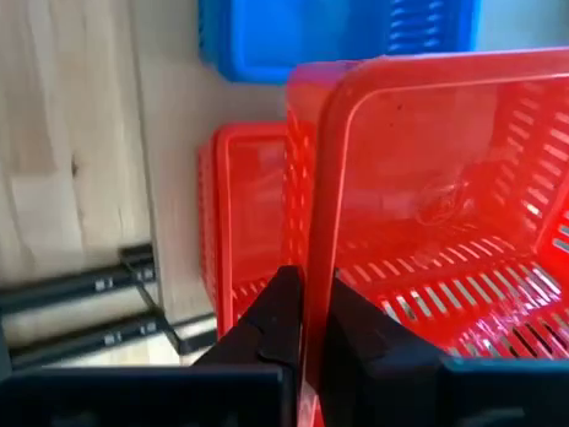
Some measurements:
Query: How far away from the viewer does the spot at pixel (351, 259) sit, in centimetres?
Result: 17.9 centimetres
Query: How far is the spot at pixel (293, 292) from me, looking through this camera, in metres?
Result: 0.087 metres
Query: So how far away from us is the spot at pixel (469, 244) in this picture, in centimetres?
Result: 19.4 centimetres
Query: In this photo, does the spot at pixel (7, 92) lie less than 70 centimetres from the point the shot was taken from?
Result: Yes
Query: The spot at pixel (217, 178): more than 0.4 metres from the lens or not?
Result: No
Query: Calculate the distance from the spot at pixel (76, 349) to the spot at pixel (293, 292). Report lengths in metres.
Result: 0.343 metres
